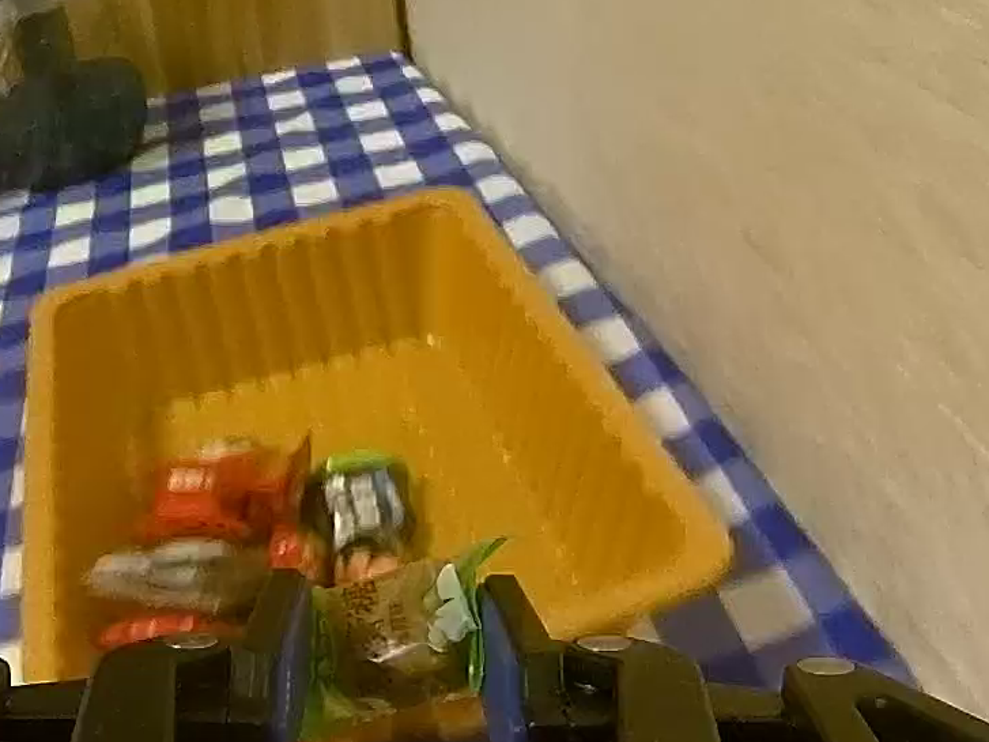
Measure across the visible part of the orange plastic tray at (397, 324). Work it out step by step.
Actual size ≈ 22.5 cm
Edges: (27, 452), (629, 404)
Apparent size = √((629 − 27)² + (452 − 404)²) = 604 px
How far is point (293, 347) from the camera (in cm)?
49.6
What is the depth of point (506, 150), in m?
0.661
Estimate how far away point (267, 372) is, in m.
0.497
